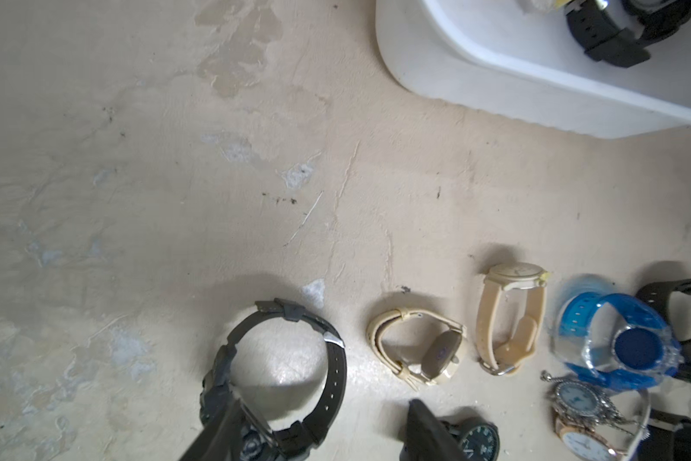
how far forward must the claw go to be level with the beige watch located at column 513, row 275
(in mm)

97

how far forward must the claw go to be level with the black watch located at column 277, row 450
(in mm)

18

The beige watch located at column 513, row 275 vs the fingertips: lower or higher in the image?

higher

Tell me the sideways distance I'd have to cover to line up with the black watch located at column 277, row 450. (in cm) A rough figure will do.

2 left

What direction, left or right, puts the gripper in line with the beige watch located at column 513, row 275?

right

